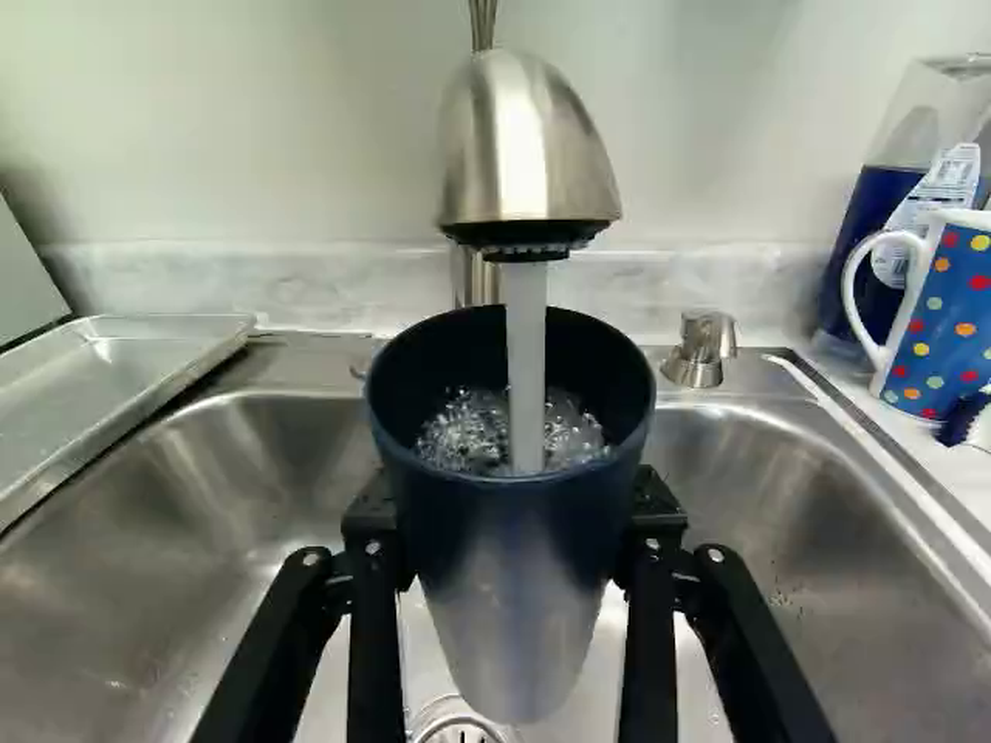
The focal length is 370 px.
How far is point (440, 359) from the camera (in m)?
0.127
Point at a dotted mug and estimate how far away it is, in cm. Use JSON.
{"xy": [934, 356], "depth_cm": 26.7}
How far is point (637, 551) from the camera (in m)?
0.121
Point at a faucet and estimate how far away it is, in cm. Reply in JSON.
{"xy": [692, 364], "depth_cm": 33.3}
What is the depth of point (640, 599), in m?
0.105
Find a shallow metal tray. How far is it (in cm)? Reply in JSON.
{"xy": [90, 378], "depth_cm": 35.9}
